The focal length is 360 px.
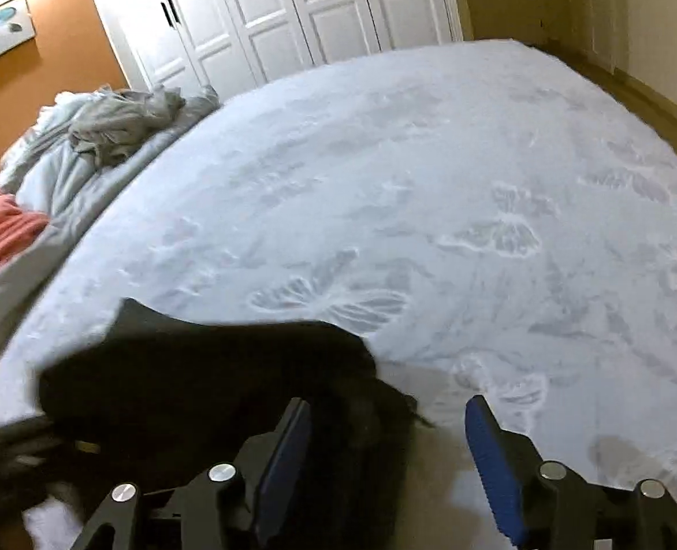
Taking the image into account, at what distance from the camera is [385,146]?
19.53 inches

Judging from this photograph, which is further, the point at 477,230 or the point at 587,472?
the point at 477,230

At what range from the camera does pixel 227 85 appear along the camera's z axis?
6.807 ft

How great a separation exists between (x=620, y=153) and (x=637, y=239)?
19.0 centimetres

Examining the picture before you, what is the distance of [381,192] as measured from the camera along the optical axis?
1.311 ft

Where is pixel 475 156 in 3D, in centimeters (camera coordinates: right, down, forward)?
(16.7, -15.3, 40.6)

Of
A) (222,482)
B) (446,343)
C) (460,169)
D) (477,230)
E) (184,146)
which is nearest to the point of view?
(222,482)

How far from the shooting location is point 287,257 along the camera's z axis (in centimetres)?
36.3

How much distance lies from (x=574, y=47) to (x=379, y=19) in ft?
7.081

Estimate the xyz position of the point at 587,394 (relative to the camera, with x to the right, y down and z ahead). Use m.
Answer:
(0.150, 0.071, 0.168)

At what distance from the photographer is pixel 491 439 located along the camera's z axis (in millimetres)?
87

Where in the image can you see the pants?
(201, 374)

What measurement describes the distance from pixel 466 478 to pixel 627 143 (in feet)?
1.609

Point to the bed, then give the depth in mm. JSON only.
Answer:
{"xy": [502, 195], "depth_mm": 332}

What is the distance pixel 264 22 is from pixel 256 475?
232.5 cm

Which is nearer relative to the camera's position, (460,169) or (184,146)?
(460,169)

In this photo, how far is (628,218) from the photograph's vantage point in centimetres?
25.7

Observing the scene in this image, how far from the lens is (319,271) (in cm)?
32.9

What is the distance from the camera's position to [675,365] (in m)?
0.150
